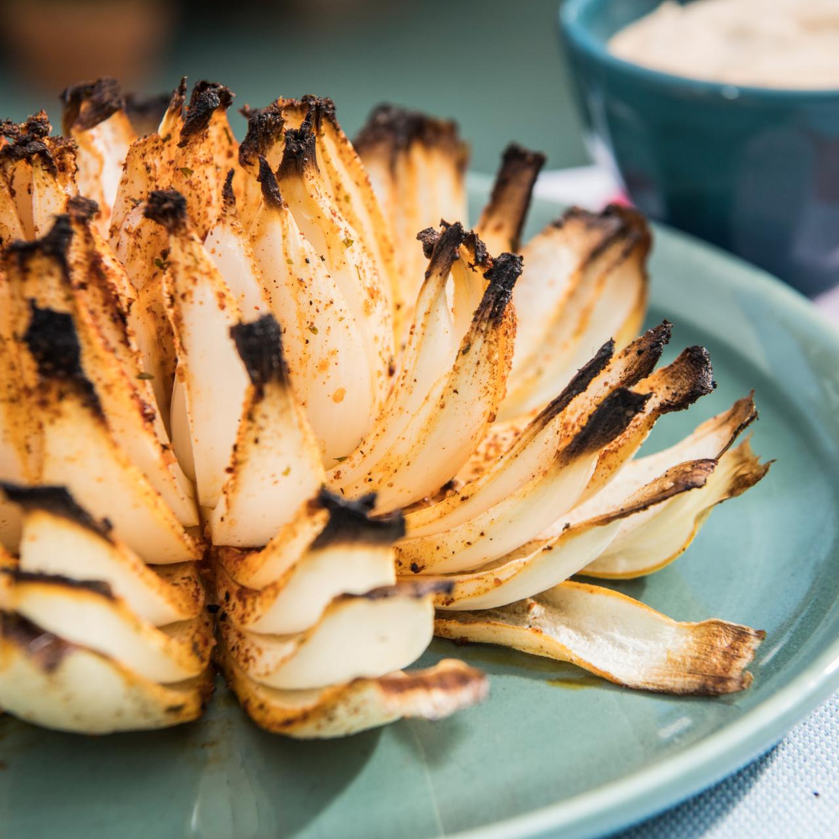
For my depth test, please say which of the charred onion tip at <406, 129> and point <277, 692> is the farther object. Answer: the charred onion tip at <406, 129>
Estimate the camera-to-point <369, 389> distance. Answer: 0.279 meters
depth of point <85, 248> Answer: 0.255 meters
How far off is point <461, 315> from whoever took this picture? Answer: 0.280 meters
